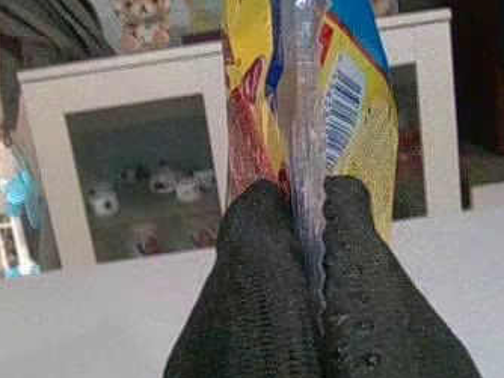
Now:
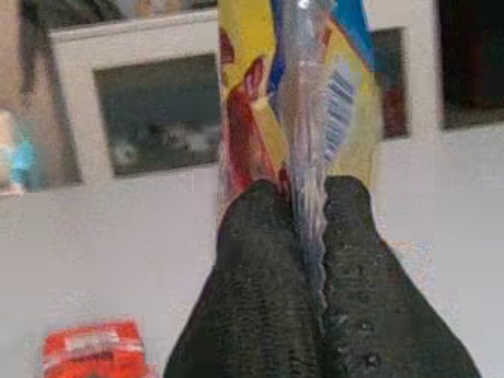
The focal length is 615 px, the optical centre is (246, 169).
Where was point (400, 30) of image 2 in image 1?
[413, 67]
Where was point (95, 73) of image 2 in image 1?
[69, 116]
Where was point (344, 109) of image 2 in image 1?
moved
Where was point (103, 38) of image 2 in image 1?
[77, 78]
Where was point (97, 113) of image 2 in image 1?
[72, 160]
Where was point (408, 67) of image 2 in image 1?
[419, 106]
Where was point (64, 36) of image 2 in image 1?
[34, 77]
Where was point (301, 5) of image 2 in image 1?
moved
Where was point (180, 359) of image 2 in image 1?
on the gripper
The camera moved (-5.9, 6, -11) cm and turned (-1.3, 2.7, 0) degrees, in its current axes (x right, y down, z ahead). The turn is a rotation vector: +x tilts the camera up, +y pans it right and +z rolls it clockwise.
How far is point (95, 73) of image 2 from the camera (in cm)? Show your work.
In image 1: (69, 116)
Lens distortion: small
Corrected for the turn = (69, 116) rotated by (1.3, -2.7, 0) degrees = (37, 101)
Shift in x = 37 − 95 = -58 px
Pixels from centre = 37 − 246 = -209 px
Depth = (focal length × move right − pixels from centre × move ahead) / shift = (615 × (-5.9) − (-209) × (-11)) / (-58) = (-3628.5 − 2299) / (-58) = -5927.5 / (-58) = 102.2 cm
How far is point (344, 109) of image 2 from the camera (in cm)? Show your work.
In image 1: it moved, so can't triangulate
Estimated depth ≈ 11.7 cm
